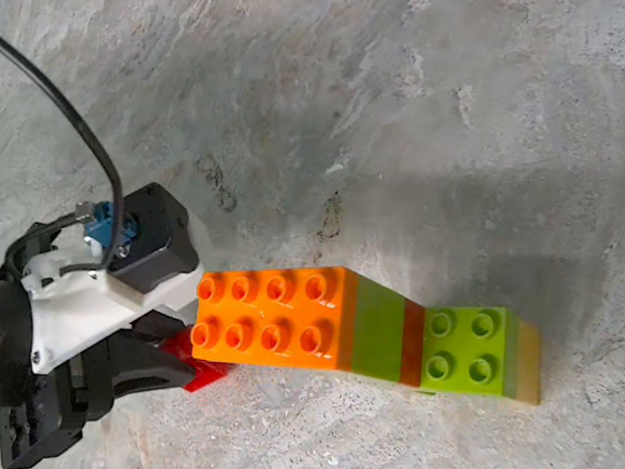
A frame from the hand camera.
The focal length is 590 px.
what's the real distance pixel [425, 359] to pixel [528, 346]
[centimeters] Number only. 4.7
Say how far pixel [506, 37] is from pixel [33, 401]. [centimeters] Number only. 28.8
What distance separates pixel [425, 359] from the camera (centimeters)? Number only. 23.8
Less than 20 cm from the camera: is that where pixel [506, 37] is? no
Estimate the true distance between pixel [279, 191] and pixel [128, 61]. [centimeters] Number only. 20.1
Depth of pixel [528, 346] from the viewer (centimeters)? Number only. 25.3
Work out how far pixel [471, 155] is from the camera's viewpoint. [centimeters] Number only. 31.4
